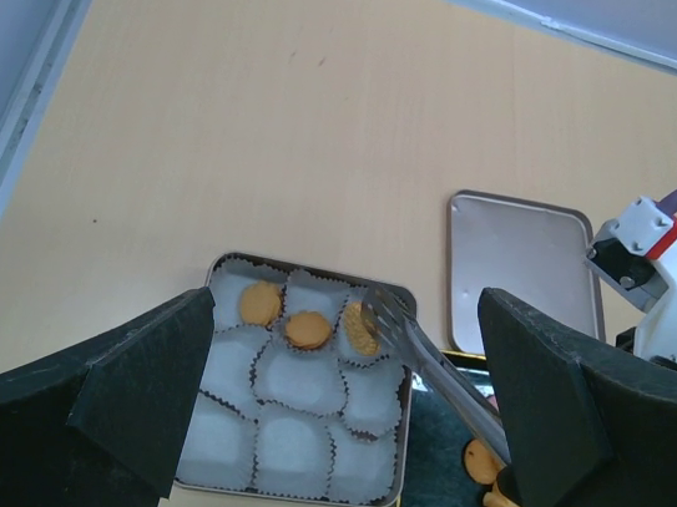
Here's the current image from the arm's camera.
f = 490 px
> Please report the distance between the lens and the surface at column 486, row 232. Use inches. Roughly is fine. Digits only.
21
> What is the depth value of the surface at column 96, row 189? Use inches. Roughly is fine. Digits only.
18
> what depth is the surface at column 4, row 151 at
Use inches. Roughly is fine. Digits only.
18
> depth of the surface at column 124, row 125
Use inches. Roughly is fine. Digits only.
19
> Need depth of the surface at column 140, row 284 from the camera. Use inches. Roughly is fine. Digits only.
17
